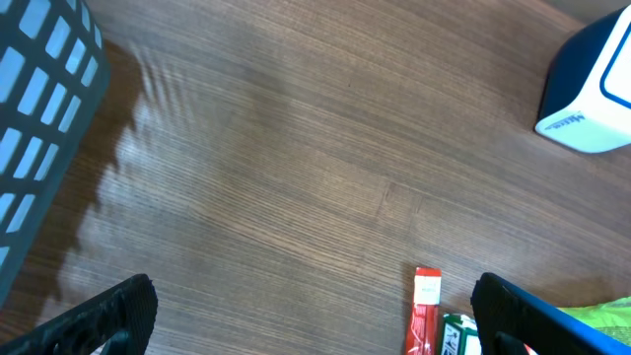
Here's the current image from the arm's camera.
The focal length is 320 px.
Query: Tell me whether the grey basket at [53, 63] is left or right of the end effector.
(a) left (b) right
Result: a
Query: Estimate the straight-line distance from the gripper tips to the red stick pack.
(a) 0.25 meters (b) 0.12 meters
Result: a
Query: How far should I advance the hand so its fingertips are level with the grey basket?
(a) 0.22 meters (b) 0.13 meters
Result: b
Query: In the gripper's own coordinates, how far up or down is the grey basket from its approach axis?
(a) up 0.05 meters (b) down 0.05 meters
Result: a
